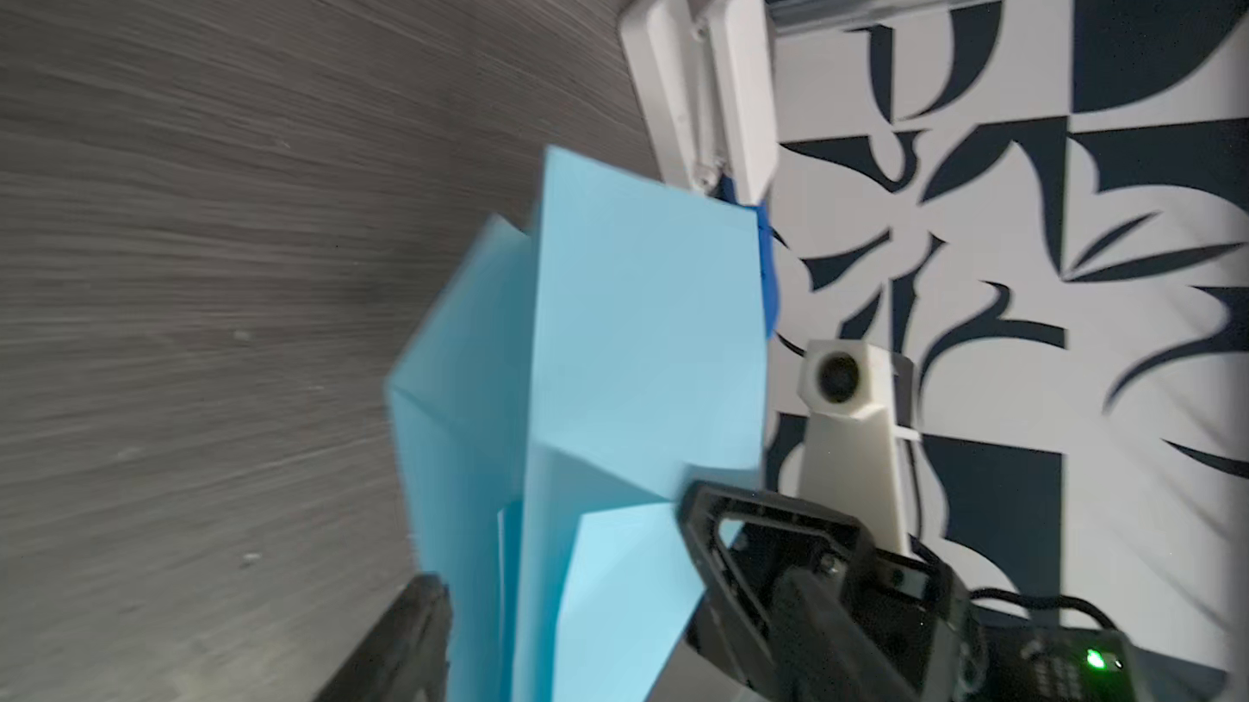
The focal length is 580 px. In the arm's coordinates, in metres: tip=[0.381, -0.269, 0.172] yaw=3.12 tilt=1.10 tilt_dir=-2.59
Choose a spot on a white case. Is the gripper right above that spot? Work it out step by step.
White case: pixel (700, 80)
Going straight down, the gripper lands at: (159, 473)
Gap right in the image ≈ 0.290 m
Gap up in the image ≈ 0.189 m
Image right, in the arm's axes = (cos(yaw), sin(yaw)) = (cos(3.12), sin(3.12)) = (-1.000, 0.022)
Image up, in the arm's axes = (-sin(yaw), cos(yaw)) = (-0.022, -1.000)
Move = gap right * image right + gap up * image up = 0.290 * (-1.000, 0.022) + 0.189 * (-0.022, -1.000) = (-0.294, -0.183) m
New position = tip + move = (0.381, -0.269) + (-0.294, -0.183) = (0.087, -0.452) m
Length of the move = sqrt((-0.294)^2 + (-0.183)^2) = 0.346 m
Lined up (within 0.02 m)? 0.346 >= 0.02, so no
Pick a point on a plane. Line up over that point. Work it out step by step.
Plane: pixel (618, 358)
Going straight down, the gripper lands at: (159, 473)
Gap right in the image ≈ 0.069 m
Gap up in the image ≈ 0.032 m
Image right, in the arm's axes = (cos(yaw), sin(yaw)) = (cos(3.12), sin(3.12)) = (-1.000, 0.022)
Image up, in the arm's axes = (-sin(yaw), cos(yaw)) = (-0.022, -1.000)
Move = gap right * image right + gap up * image up = 0.069 * (-1.000, 0.022) + 0.032 * (-0.022, -1.000) = (-0.070, -0.030) m
New position = tip + move = (0.381, -0.269) + (-0.070, -0.030) = (0.311, -0.299) m
Length of the move = sqrt((-0.070)^2 + (-0.030)^2) = 0.076 m
Lined up before the move (within 0.02 m)? 0.076 >= 0.02, so no
